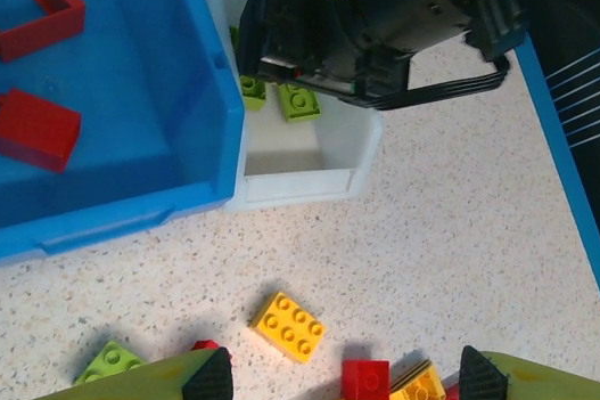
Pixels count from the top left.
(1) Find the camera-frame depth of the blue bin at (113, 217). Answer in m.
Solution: Around 0.249 meters.
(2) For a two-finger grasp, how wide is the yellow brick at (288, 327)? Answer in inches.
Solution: Around 1.3 inches.
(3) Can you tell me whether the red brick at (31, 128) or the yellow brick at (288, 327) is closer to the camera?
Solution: The red brick.
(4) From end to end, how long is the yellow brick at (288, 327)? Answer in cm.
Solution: Around 4.9 centimeters.
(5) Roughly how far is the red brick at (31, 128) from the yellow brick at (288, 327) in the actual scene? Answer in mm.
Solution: Around 207 millimeters.
